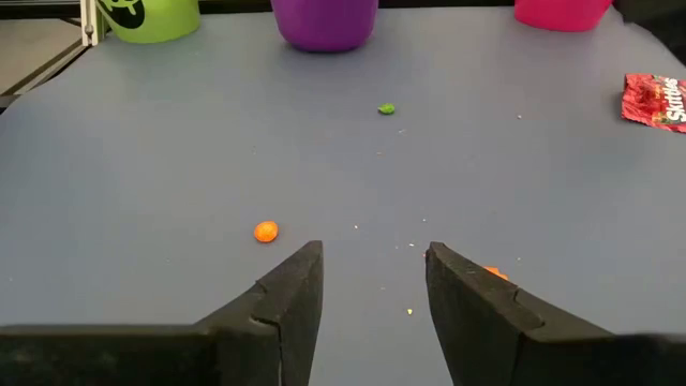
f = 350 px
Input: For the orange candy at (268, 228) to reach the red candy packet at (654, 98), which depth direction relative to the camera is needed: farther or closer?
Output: farther
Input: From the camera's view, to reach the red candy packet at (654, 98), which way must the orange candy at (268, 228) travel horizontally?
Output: right
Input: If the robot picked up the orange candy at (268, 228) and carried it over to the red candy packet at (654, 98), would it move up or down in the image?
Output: up
